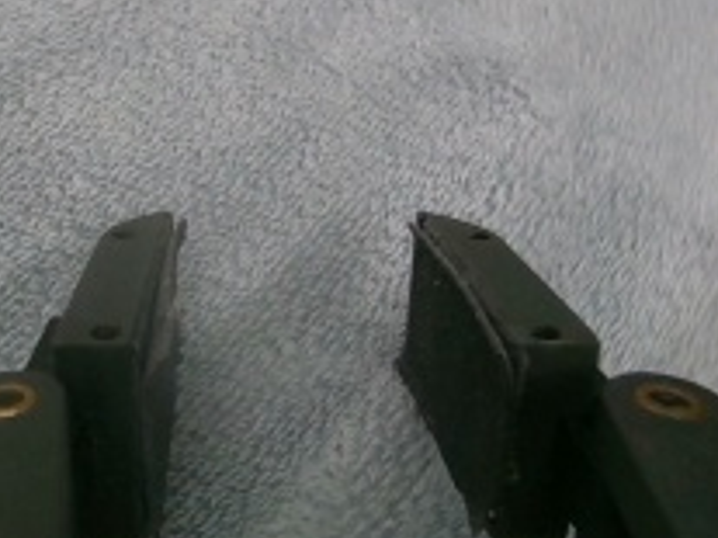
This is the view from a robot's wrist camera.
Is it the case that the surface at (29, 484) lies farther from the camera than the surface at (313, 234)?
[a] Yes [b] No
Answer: [b]
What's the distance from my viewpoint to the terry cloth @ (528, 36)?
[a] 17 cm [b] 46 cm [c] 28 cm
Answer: [a]
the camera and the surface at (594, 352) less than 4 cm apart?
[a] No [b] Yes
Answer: [a]
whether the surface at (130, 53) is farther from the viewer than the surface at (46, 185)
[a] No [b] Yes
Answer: [b]
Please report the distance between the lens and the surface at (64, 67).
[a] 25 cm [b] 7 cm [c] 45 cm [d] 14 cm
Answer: [d]
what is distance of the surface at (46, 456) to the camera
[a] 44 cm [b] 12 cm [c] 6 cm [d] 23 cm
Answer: [c]
